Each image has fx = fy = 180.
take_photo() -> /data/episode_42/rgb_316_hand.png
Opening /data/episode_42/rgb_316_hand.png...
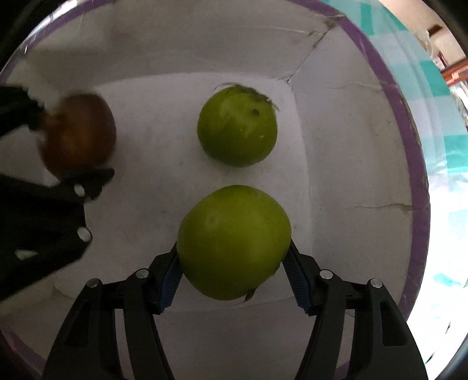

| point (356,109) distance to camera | 4 in |
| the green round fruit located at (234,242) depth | 3 in |
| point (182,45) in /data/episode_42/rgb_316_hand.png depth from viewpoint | 5 in |
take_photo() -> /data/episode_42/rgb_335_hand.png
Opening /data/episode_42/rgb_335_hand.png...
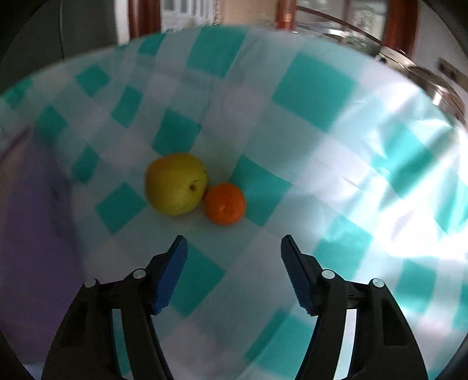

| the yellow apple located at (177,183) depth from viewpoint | 6 in |
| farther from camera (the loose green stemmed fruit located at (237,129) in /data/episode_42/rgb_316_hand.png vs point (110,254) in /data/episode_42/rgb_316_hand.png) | Point (110,254) in /data/episode_42/rgb_316_hand.png |
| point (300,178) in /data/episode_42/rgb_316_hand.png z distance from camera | 6 in |
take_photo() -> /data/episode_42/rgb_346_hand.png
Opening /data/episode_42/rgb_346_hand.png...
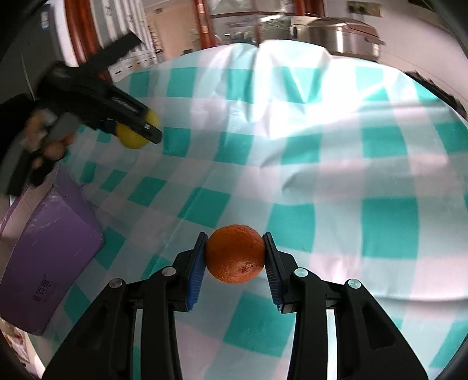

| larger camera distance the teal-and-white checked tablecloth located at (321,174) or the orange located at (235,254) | The teal-and-white checked tablecloth |
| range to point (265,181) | 9 in |
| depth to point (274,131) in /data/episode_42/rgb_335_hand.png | 6 in |
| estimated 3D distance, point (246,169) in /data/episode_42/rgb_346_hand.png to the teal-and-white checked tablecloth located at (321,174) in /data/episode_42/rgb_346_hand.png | 4 in |
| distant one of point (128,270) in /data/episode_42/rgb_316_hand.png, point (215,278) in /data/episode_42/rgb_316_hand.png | Point (128,270) in /data/episode_42/rgb_316_hand.png |
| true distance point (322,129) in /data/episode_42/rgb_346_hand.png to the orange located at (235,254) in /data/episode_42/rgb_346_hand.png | 8 in |
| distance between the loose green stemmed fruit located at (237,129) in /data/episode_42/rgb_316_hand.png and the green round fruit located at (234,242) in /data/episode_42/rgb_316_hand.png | 3 in |
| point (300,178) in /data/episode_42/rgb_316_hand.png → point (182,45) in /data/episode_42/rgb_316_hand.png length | 7 in |
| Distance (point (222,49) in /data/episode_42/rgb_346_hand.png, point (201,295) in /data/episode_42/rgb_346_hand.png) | 13 in |
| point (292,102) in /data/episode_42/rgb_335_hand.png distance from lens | 5 in |
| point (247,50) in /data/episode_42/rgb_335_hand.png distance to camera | 5 in |
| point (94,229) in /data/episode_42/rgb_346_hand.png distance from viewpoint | 7 in |
